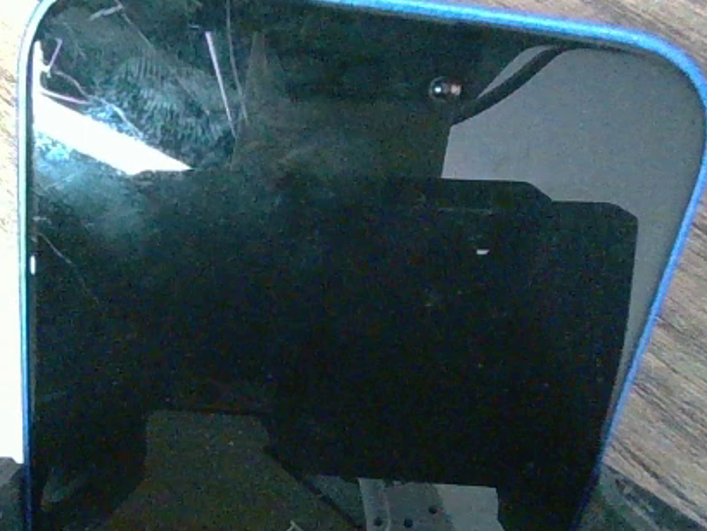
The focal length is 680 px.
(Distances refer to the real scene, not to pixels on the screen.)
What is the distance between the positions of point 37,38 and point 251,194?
0.091 feet

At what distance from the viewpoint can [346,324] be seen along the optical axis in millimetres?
80

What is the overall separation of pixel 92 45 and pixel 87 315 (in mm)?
31

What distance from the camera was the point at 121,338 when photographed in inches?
3.08

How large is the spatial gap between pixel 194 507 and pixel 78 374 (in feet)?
0.078

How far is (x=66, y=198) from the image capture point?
7.2 cm

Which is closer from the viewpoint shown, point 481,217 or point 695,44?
point 481,217

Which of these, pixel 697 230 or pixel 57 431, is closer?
pixel 57 431

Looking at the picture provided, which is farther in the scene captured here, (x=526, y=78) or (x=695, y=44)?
(x=695, y=44)

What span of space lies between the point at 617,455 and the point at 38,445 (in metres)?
0.094

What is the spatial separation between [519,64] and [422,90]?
1.0 centimetres

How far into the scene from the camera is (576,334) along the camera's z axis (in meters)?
0.082

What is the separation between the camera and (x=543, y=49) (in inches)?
2.77

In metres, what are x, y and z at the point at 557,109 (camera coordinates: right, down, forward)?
(0.021, -0.016, 0.073)

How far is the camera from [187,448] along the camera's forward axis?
8.4 cm

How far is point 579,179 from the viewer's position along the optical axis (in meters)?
0.075

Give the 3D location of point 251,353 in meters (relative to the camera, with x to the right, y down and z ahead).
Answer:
(-0.012, 0.011, 0.081)

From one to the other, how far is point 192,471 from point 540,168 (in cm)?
5.6

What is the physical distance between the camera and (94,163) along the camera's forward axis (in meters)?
0.071

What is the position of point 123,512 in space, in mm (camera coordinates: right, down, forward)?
(-30, 33, 86)

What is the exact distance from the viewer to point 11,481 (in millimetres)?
77
